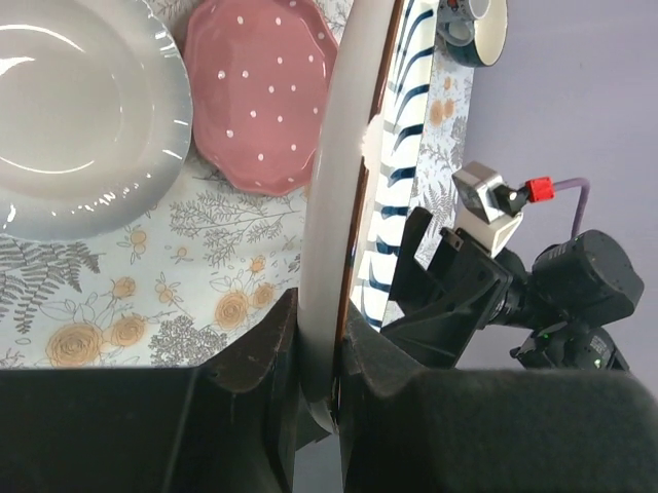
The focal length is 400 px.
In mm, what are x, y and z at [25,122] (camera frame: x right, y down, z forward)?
(-190, -82, 256)

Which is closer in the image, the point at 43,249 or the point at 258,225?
the point at 43,249

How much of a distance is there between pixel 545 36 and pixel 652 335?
1.640 feet

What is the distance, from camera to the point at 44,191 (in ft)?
0.855

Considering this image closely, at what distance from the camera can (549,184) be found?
0.299 metres

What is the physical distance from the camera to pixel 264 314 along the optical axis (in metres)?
0.457

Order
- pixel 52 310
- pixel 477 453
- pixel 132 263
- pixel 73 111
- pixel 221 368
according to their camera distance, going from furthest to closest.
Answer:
pixel 132 263, pixel 52 310, pixel 73 111, pixel 221 368, pixel 477 453

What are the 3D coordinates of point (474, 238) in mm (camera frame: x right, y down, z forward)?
(128, -10, 336)

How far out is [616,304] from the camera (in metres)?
0.318

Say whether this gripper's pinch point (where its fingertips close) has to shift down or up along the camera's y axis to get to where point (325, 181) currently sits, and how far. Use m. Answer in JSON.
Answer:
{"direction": "up", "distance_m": 0.033}

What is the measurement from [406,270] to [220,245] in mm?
184

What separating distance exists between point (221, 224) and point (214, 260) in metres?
0.036

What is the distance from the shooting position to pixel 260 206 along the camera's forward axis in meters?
0.422

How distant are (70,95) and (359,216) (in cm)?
27.2

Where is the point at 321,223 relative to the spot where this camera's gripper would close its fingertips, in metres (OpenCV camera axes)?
(0.001, -0.024, -0.057)

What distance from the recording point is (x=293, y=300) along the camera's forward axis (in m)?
0.130

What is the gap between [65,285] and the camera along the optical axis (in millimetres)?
303

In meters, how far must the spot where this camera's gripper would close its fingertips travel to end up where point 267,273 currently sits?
0.305

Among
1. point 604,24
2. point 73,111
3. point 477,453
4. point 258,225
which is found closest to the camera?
point 477,453

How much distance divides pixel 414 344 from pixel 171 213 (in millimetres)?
234

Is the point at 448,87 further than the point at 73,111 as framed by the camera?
Yes

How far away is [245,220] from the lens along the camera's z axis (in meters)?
0.411

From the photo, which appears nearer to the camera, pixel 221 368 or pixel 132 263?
pixel 221 368

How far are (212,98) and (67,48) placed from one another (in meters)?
0.112

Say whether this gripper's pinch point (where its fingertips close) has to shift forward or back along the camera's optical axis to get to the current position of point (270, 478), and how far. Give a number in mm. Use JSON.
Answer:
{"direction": "back", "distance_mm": 77}

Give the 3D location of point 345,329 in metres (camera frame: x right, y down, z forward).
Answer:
(0.006, 0.020, 0.104)

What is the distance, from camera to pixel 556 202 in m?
0.672
